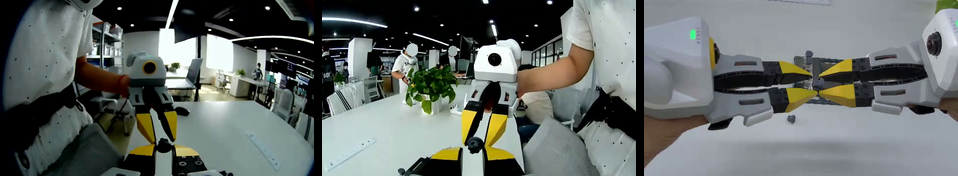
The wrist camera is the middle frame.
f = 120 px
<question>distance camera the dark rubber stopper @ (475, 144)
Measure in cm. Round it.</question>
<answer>12 cm.</answer>
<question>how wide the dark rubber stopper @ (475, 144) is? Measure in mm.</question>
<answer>17 mm.</answer>
